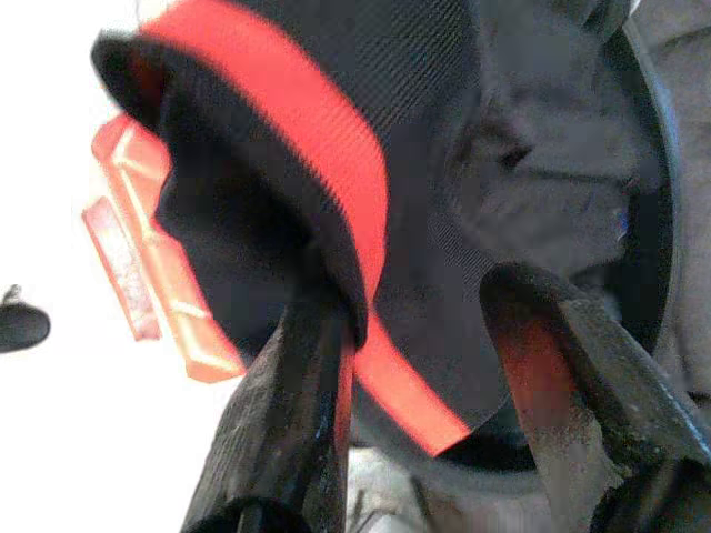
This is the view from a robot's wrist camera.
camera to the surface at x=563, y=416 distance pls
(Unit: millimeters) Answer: I'd estimate 70 mm.
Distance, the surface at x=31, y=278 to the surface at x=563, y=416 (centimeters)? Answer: It comes to 83.4 cm.
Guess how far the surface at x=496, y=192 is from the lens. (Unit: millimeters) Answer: 181 mm or so.
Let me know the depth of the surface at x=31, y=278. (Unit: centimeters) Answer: Close to 70.3 cm.
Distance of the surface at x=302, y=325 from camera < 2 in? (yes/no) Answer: no
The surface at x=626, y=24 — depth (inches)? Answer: The depth is 11.6 in.
